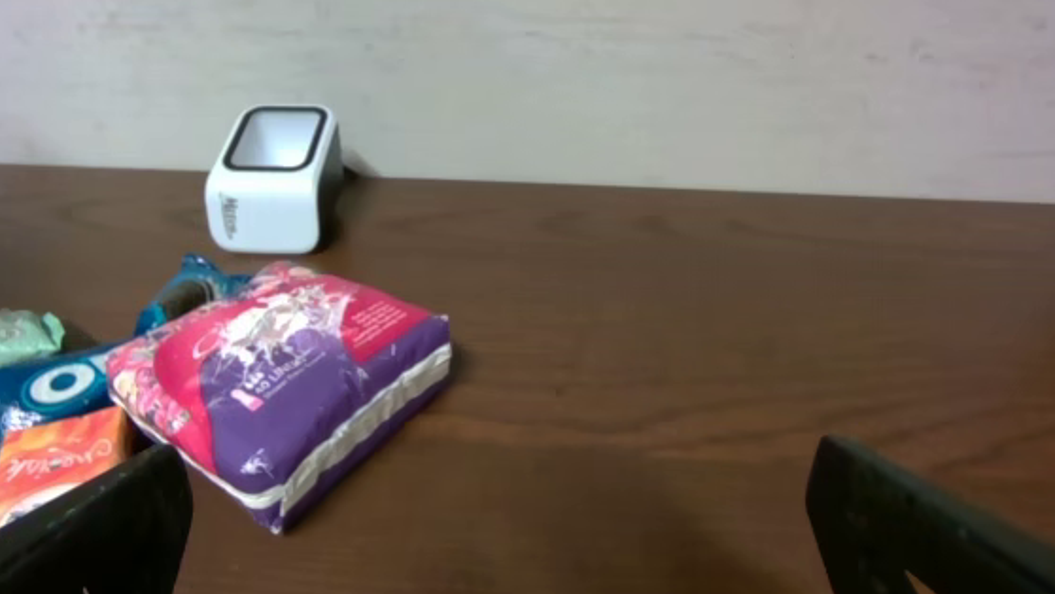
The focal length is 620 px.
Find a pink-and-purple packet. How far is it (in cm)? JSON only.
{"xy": [275, 383], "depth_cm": 26.9}
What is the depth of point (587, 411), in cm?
33.8
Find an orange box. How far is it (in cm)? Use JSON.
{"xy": [55, 454], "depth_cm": 27.1}
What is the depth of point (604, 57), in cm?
54.1
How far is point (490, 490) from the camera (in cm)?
29.2
